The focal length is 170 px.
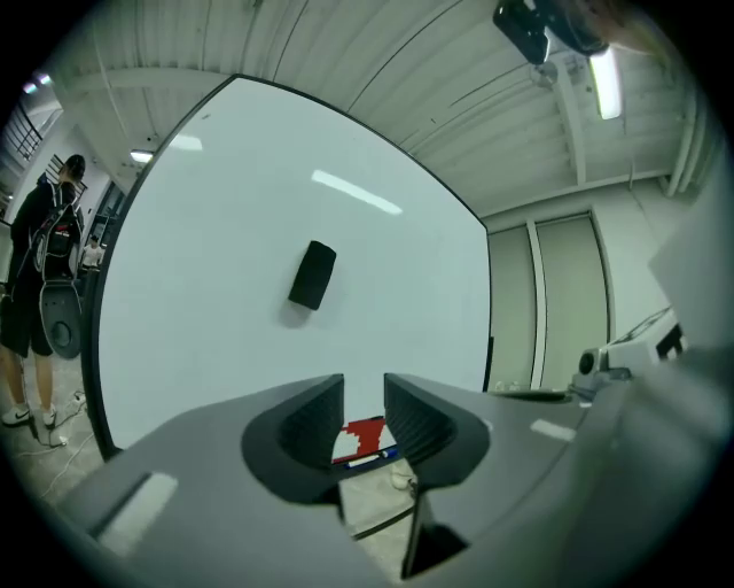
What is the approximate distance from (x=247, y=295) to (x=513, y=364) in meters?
2.340

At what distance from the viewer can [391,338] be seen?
367 millimetres

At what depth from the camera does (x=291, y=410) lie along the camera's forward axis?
6.2cm

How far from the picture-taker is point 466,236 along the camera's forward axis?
23.61 inches

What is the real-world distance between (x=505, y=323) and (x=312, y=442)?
2.289m

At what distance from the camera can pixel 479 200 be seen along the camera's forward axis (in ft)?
5.788

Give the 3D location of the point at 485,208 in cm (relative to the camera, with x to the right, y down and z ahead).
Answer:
(152.7, -109.7, 185.0)

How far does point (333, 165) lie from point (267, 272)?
268mm

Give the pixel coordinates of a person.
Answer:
[34,270]

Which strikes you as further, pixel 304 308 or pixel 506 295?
pixel 506 295

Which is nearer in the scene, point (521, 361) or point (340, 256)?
point (340, 256)

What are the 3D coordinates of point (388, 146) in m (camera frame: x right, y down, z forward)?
(0.061, -0.433, 0.418)

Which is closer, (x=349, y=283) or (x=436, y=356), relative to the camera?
(x=349, y=283)

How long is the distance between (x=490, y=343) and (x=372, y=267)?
0.654 m

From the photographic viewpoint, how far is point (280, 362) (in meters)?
0.245

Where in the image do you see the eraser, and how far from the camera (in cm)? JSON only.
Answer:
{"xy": [312, 275], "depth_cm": 27.2}

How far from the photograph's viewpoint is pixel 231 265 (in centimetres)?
21.7

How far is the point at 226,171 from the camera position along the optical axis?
20.9 cm

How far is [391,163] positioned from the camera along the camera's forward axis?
1.373 ft
